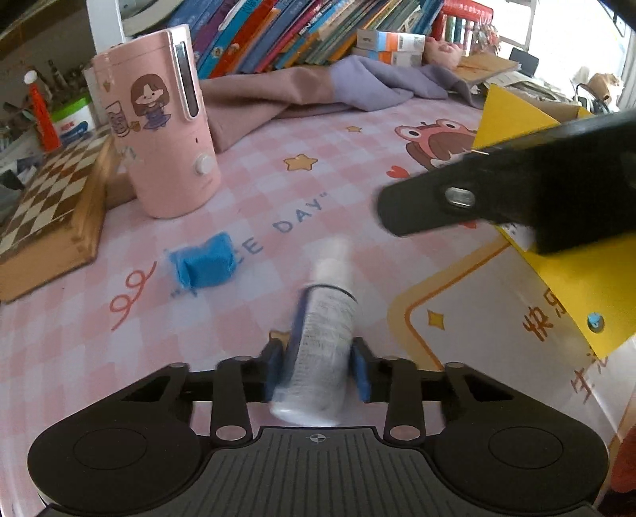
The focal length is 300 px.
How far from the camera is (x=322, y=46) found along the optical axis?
0.436m

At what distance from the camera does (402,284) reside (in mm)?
200

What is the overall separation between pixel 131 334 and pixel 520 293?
29.1cm

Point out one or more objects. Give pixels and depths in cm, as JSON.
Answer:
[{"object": "white bottle", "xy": [318, 341], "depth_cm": 12.6}]

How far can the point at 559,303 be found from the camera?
7.35 inches

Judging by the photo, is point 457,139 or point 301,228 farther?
point 457,139

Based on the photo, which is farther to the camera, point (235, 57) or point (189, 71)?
point (235, 57)

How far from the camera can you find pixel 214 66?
0.381 metres

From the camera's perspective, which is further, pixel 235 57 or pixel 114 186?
pixel 235 57

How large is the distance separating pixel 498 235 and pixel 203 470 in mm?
273

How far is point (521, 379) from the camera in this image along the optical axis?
0.153 metres

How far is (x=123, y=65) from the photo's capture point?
131 mm

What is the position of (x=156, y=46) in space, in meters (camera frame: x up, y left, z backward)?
(0.155, 0.111, -0.133)

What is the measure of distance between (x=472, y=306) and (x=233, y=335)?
0.530 feet

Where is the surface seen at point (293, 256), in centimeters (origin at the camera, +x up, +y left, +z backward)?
(1.3, 1.9, -21.5)

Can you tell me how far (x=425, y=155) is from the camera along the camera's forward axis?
0.314 metres

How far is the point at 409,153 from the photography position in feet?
1.036

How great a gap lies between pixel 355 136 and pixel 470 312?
25.6cm
